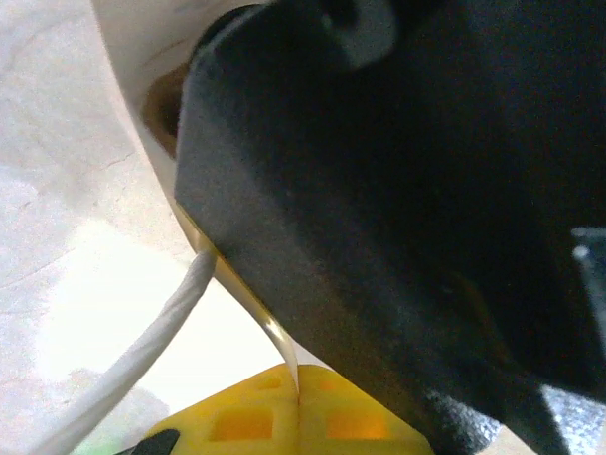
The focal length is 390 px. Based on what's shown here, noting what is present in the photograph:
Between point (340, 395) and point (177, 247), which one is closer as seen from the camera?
point (340, 395)

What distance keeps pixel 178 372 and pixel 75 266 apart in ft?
0.396

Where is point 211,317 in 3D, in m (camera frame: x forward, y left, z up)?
(0.335, 0.079, -0.078)

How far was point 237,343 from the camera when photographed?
1.116 ft

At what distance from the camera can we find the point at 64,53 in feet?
1.016

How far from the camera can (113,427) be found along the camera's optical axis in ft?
1.036

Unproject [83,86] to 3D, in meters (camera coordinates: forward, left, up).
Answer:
(0.313, 0.178, 0.114)

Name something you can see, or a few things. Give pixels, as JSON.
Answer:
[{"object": "bag", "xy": [272, 333]}]

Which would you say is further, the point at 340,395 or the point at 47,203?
the point at 47,203

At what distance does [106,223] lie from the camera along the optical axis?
0.316 meters

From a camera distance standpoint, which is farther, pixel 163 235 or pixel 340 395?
pixel 163 235

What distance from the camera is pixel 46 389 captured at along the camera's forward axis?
0.997ft

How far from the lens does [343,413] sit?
0.070 m

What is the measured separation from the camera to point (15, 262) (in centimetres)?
30.0

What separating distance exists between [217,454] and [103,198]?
304mm

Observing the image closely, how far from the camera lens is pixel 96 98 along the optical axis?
31.5 cm

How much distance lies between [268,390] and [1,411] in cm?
33.8
